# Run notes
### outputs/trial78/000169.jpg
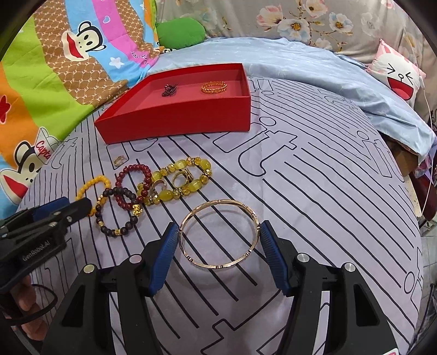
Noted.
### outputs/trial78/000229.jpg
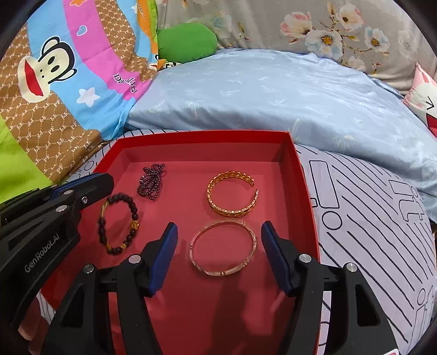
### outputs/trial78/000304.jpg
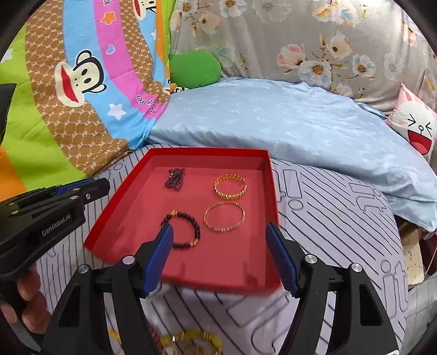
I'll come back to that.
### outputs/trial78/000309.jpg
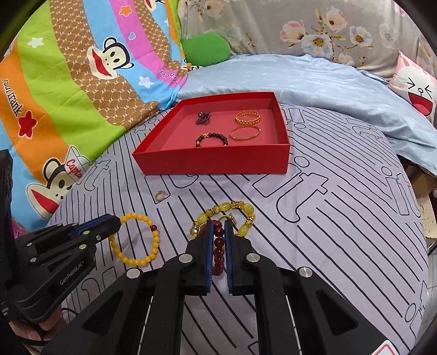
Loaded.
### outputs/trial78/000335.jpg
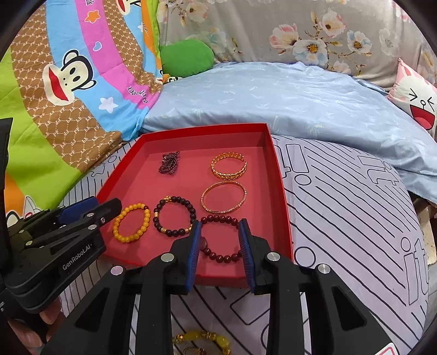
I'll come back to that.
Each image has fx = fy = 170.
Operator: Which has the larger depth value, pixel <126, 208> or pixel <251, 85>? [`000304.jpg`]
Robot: Pixel <251, 85> is further.
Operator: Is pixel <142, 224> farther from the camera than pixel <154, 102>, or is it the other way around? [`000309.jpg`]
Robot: Pixel <154, 102>, it's more distant.
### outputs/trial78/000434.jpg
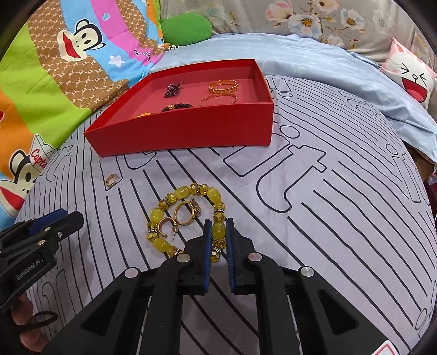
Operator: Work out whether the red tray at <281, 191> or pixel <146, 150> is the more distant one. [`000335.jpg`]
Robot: Pixel <146, 150> is the farther one.
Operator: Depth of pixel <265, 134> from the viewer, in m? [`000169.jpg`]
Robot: It's about 0.210 m away.
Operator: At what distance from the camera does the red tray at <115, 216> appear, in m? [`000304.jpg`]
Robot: It's roughly 0.227 m from the lens.
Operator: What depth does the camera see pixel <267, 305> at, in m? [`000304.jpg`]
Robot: Roughly 0.149 m.
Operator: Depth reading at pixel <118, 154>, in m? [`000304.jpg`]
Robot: Close to 0.392 m.
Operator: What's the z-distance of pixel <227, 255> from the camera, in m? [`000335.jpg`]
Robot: Depth: 0.167 m.
